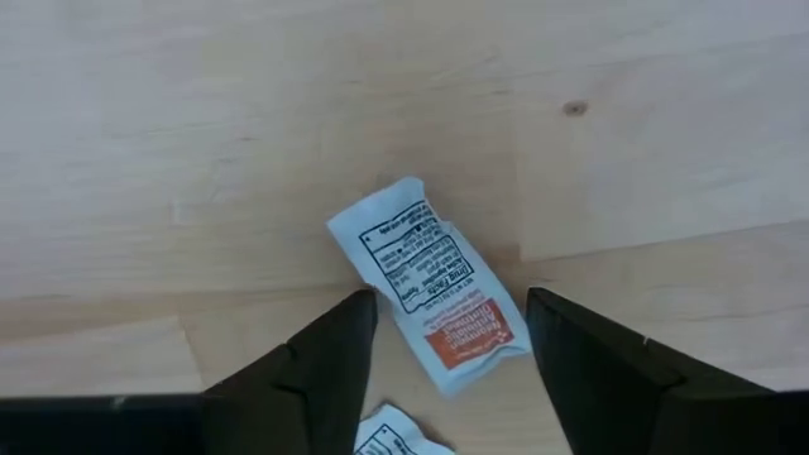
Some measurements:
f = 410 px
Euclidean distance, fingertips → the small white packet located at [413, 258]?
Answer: 1.8 cm.
